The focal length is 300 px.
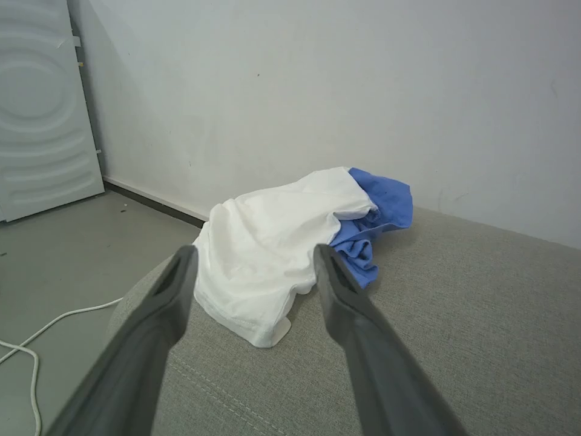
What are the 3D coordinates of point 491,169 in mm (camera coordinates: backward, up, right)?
(-626, 98, 404)

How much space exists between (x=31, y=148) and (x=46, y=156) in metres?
0.064

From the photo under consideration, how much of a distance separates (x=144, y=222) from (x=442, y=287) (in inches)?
45.17

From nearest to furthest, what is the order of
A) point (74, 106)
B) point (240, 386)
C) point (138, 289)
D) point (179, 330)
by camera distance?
point (179, 330)
point (240, 386)
point (138, 289)
point (74, 106)

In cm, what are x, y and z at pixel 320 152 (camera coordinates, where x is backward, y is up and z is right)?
(-81.1, 17.5, 7.9)

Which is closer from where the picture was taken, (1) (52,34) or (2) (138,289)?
(2) (138,289)

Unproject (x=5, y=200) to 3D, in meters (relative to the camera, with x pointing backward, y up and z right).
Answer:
(-1.081, 0.070, -1.145)

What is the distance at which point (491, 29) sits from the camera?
1.769ft

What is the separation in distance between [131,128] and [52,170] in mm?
387

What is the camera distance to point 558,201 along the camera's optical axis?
0.587m

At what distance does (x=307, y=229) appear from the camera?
0.386 meters

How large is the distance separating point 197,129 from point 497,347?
0.995 metres

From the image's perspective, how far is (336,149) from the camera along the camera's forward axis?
0.782 m

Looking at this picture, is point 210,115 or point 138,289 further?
point 210,115

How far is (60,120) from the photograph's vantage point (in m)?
1.152

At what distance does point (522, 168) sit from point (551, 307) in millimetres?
380

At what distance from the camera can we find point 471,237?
44.9cm

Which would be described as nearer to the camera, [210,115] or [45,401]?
[45,401]

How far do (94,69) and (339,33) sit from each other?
114.0 centimetres

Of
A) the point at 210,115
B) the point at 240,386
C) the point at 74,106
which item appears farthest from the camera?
the point at 74,106

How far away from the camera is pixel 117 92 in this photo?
1.189m

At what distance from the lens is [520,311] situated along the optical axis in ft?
1.026

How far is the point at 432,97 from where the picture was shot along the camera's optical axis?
630 mm
